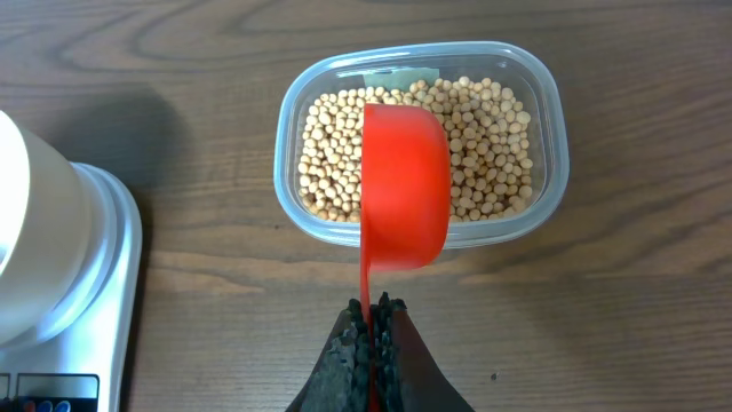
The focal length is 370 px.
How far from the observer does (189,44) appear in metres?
0.354

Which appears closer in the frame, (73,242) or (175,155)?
(73,242)

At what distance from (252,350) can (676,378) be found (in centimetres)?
26.4

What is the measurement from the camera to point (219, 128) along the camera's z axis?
1.049ft

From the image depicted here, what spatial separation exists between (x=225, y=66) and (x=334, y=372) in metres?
0.335

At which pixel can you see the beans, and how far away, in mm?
[486,150], 219 mm

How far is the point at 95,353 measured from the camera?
0.256 metres

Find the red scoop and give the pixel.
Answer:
[403, 189]

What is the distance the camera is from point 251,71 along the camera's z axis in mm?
333

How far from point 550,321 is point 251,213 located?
225 mm

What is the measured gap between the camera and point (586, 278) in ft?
0.780

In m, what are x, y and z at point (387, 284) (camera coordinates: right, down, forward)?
(0.017, 0.056, 0.259)

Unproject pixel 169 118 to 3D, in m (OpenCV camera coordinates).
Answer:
(-0.173, -0.077, 0.332)

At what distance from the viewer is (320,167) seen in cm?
22.7

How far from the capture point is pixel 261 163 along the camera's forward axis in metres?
0.303

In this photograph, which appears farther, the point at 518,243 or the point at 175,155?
the point at 175,155

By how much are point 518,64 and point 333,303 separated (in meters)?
0.193

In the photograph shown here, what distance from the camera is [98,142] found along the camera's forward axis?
33.8cm

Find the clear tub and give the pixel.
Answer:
(549, 127)

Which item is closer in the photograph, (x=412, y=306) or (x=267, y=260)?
(x=412, y=306)
